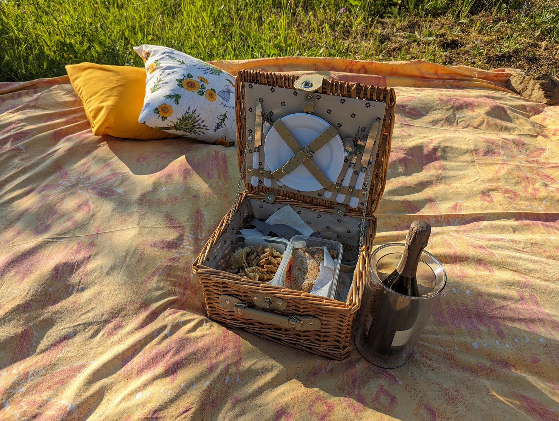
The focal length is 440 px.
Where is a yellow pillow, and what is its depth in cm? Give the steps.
Position in the image: (113, 99)
Edges: (78, 65), (152, 139)
Apparent size = sqrt((152 - 78)^2 + (139 - 65)^2) = 105 px
Real size ≈ 28.8 cm
Depth = focal length * real size / apparent size = 440 * 28.8 / 105 = 120.7 cm
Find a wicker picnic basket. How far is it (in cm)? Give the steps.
Position in the image: (282, 301)
Edges: (272, 341), (326, 79)
Apparent size = sqrt((326 - 272)^2 + (341 - 79)^2) = 268 px
Real size ≈ 46.8 cm
Depth = focal length * real size / apparent size = 440 * 46.8 / 268 = 76.8 cm
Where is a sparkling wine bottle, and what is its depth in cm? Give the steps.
Position in the image: (396, 305)
Edges: (378, 358), (421, 221)
Apparent size = sqrt((421 - 378)^2 + (358 - 221)^2) = 144 px
Real size ≈ 23.0 cm
Depth = focal length * real size / apparent size = 440 * 23.0 / 144 = 70.3 cm
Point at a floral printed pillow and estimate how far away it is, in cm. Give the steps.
Position in the image: (188, 96)
Edges: (134, 50), (235, 137)
Apparent size = sqrt((235 - 134)^2 + (137 - 50)^2) = 133 px
Real size ≈ 35.8 cm
Depth = focal length * real size / apparent size = 440 * 35.8 / 133 = 118.4 cm
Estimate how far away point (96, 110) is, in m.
1.207
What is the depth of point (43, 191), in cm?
109.0
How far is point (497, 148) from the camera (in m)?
1.242
